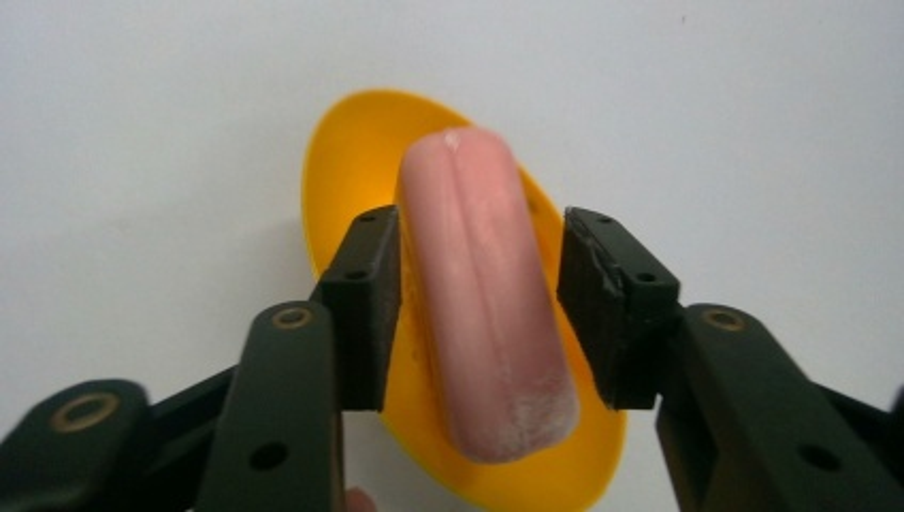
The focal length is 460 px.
length of the pink sausage at (510, 400) ... 8 centimetres
deeper of the pink sausage at (510, 400) and the glossy yellow perforated spoon bowl at (372, 124) ... the glossy yellow perforated spoon bowl
range the glossy yellow perforated spoon bowl at (372, 124) to the pink sausage at (510, 400) ... 9 centimetres
